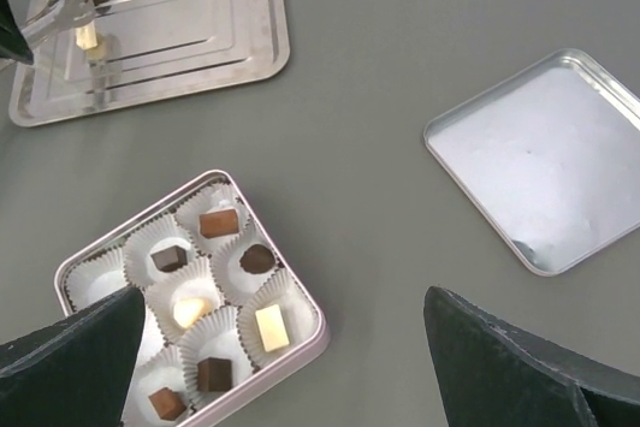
**Where would the tray at (557, 153) land, bottom or top, once the image is given a quarter-turn clockwise?**
bottom

**To push the tray at (557, 153) aside, should the gripper travel along the right or left part of the frame?**
right

